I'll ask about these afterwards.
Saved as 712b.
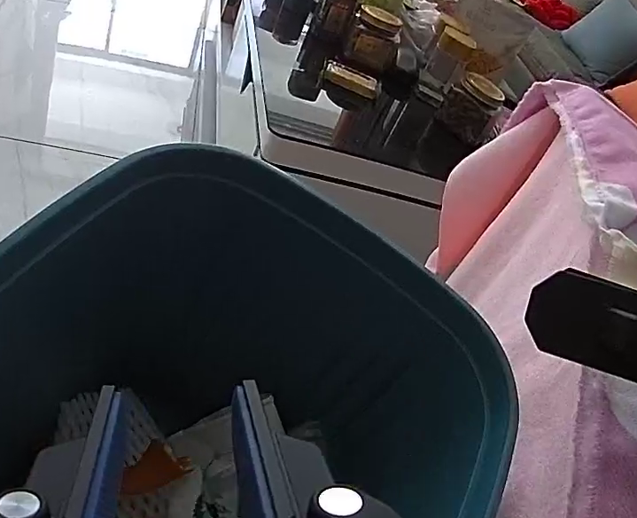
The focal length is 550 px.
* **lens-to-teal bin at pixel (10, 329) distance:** 0.182 meters
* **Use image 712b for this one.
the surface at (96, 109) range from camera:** 1.249 meters
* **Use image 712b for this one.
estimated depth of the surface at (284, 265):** 0.236 meters
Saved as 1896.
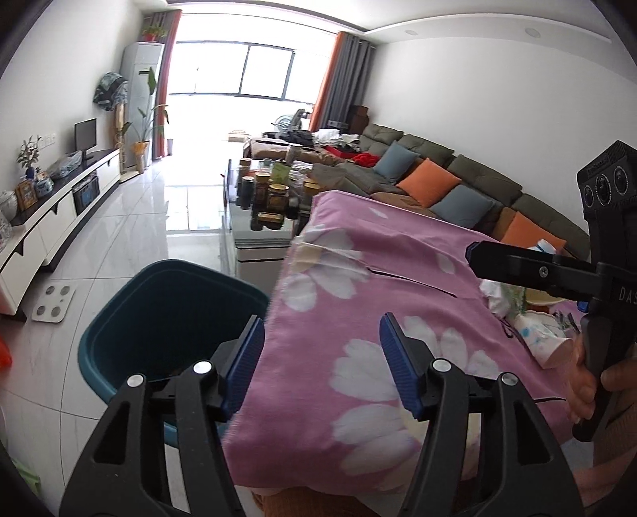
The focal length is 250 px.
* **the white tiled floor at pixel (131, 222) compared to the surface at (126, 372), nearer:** The surface at (126, 372)
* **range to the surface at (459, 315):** 0.230 meters
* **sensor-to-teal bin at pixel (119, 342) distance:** 0.183 meters
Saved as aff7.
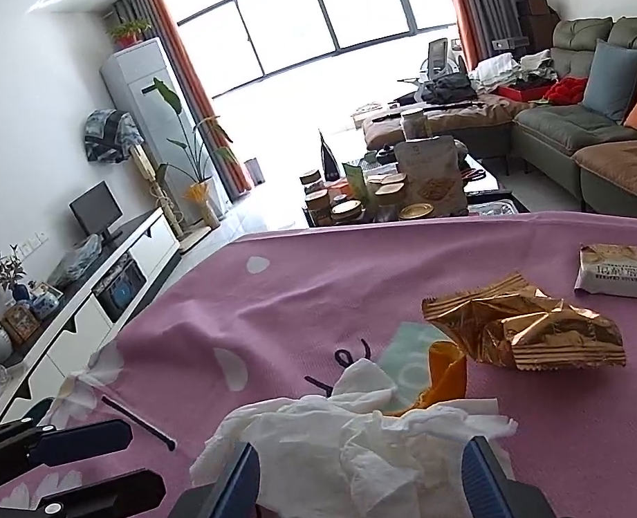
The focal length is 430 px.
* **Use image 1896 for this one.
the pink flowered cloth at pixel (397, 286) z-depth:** 0.250 meters
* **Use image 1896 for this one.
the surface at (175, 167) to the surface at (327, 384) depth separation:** 2.412 meters
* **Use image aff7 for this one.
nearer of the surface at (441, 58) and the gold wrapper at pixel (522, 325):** The gold wrapper at pixel (522, 325)
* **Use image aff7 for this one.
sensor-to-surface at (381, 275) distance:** 0.298 meters
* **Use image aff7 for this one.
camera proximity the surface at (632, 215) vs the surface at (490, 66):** The surface at (632, 215)
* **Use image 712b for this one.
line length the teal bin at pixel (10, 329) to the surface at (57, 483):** 0.130 meters
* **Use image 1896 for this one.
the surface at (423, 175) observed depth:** 1.825 meters
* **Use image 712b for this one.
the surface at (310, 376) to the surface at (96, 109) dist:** 1.209 meters
